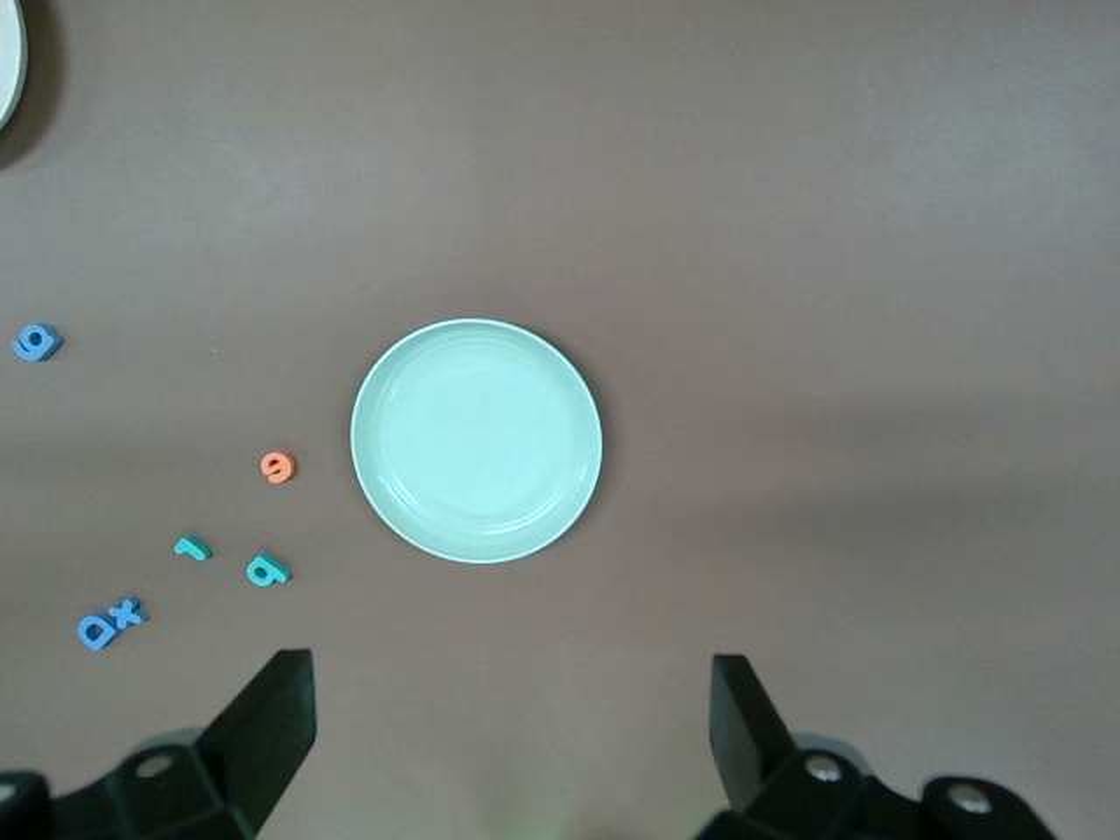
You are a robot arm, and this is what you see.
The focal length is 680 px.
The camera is 540 millimeters above the tabletop.
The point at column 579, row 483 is 19 millimeters above the tabletop.
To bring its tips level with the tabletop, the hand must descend 394 millimeters.
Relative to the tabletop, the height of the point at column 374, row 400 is 18 millimeters.
